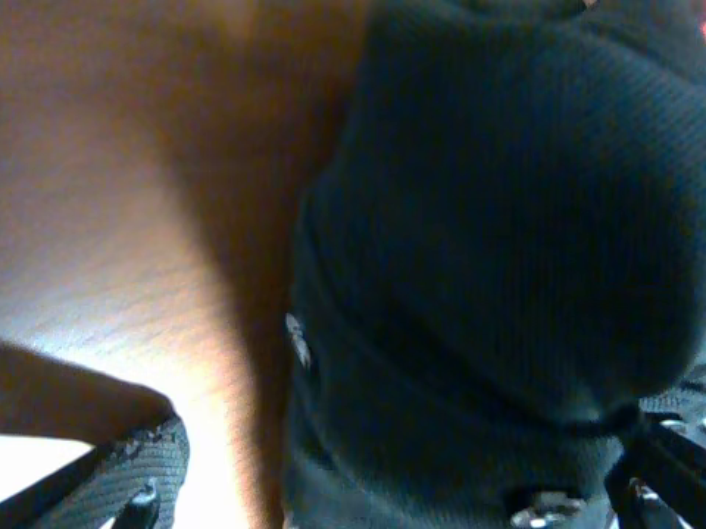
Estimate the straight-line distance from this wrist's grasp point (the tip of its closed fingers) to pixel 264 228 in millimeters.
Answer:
50

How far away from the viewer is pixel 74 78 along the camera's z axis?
0.073m

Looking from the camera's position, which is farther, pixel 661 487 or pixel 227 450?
pixel 227 450

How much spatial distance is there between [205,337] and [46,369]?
2.8cm

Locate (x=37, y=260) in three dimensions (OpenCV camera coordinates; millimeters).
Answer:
(-47, -1, 75)

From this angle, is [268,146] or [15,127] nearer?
[15,127]

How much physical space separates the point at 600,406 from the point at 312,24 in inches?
3.68

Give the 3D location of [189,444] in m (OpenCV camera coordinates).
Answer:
(-0.034, 0.038, 0.102)

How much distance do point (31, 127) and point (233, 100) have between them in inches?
1.32

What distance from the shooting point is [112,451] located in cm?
7.8

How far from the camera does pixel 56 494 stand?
66 millimetres

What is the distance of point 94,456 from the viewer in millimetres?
76

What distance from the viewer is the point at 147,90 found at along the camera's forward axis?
0.081 m

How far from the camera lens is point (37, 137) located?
0.072 metres

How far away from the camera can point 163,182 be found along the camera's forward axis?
0.283ft

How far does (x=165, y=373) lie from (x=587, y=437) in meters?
0.078

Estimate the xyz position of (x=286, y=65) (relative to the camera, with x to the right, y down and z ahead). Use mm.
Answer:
(-13, -41, 99)

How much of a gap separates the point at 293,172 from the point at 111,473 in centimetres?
6.5

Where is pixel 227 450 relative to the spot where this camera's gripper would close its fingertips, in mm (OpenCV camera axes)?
(-35, 8, 15)

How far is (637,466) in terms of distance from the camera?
3.06 inches

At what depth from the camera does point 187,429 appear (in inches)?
3.97

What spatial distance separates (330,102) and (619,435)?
0.297ft

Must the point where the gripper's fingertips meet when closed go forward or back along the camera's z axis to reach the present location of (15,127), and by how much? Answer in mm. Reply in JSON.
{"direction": "back", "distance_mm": 25}

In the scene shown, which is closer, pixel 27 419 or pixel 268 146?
pixel 27 419

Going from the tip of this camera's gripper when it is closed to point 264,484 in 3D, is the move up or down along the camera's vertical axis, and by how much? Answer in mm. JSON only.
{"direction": "down", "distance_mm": 21}
